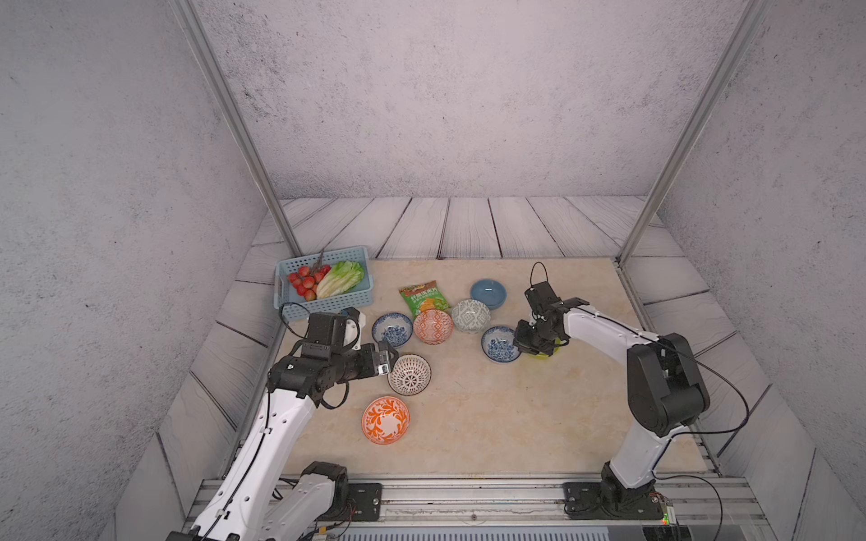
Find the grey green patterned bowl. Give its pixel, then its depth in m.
(471, 315), 1.063 m
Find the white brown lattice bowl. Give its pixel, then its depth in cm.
(409, 375), 93.0 cm
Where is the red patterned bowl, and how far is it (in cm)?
(431, 326), 103.7 cm
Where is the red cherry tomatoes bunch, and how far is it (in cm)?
(305, 281), 112.3 cm
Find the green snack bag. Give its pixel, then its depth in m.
(427, 296), 1.077 m
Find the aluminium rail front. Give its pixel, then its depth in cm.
(439, 507), 74.3 cm
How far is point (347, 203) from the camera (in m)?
1.095
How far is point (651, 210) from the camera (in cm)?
108.2
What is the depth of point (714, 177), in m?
0.852
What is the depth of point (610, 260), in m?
1.243
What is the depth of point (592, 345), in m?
0.627
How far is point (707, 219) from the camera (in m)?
0.880
